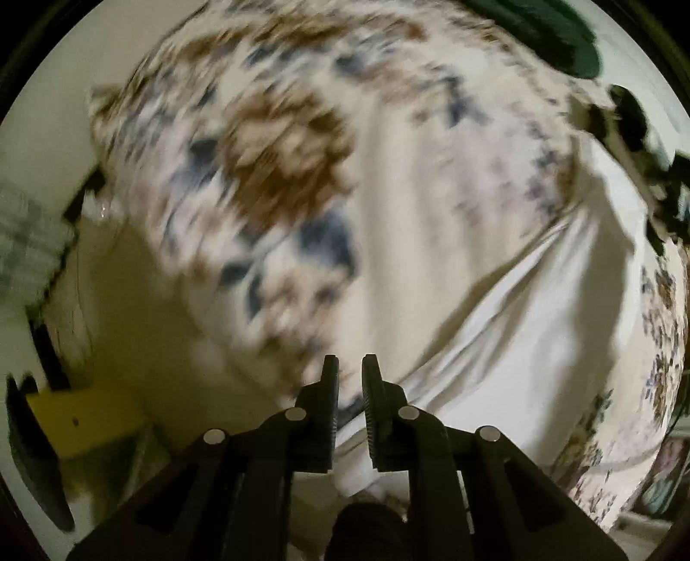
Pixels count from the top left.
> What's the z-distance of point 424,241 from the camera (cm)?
About 17.8 cm.
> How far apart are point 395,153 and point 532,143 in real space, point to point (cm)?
About 17.5 cm.
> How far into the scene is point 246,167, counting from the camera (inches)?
About 7.4 in.
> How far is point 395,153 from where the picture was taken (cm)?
About 18.7 cm.
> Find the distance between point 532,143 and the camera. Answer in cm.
About 20.2 cm.
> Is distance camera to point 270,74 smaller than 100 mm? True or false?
False.
